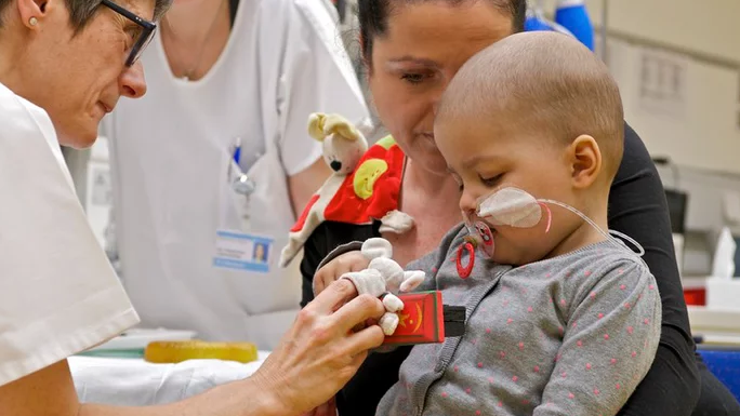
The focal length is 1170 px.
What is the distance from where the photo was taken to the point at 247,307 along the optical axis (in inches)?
103

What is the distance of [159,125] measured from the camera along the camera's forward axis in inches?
105

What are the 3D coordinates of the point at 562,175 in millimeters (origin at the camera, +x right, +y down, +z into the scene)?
(214, -36, 1315)

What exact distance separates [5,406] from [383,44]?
28.2 inches

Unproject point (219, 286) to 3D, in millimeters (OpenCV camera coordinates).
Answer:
(-336, 175, 2602)

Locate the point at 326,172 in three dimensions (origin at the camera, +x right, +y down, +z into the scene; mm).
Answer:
(-95, -77, 2534)

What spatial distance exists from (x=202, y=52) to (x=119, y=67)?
1.34 metres

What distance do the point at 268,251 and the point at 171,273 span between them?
0.88 ft

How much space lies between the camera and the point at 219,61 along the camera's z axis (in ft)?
8.65

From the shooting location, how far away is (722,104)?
6536mm

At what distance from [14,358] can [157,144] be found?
1632mm

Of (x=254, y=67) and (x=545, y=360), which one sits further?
(x=254, y=67)

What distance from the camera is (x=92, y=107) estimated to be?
1.35 metres

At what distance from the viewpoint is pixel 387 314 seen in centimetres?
129

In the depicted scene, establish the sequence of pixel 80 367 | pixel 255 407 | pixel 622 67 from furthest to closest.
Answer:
1. pixel 622 67
2. pixel 80 367
3. pixel 255 407

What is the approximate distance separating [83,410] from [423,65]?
639 mm

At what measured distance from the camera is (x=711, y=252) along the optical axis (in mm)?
6342

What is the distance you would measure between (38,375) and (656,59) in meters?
5.41

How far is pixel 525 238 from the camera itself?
1.33 meters

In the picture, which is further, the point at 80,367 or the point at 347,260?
the point at 80,367

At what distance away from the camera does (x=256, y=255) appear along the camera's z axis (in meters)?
2.53

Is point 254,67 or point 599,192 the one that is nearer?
point 599,192

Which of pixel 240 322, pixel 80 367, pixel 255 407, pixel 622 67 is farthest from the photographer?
pixel 622 67
